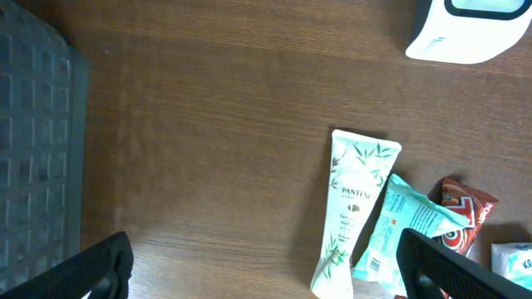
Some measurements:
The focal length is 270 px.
Laterally, the packet at 409,212 lies away from the gripper tips by 152 mm right.
To bring the tool in line with the tube, nudge it right.
Counting only the direction the gripper points, the tube is ahead of the jaw tips by 199 mm.
By my estimate, the packet at 409,212 is 285 mm from the camera.
